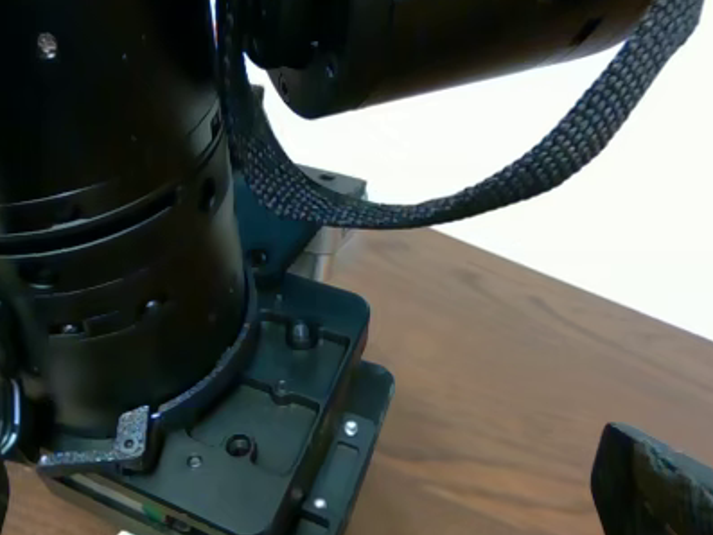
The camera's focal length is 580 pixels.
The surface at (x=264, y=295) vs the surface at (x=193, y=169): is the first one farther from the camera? Yes.
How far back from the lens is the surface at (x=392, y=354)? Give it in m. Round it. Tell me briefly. The camera is 0.42 metres from the surface at (x=392, y=354).
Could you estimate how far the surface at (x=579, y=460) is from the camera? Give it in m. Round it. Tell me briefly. 0.40 metres, roughly.
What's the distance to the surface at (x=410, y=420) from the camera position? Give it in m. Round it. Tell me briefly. The surface at (x=410, y=420) sits about 0.37 metres away.
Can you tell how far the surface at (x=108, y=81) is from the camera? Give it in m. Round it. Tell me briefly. Its depth is about 0.07 metres.
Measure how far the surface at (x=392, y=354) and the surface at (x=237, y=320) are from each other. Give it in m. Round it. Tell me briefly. The distance is about 0.30 metres.
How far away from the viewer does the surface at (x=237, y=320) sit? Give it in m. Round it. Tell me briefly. The surface at (x=237, y=320) sits about 0.13 metres away.
